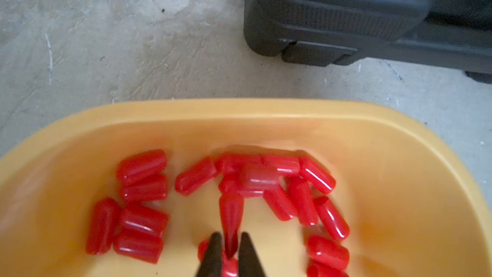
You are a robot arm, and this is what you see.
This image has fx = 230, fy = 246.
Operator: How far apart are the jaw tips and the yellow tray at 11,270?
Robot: 3.0 in
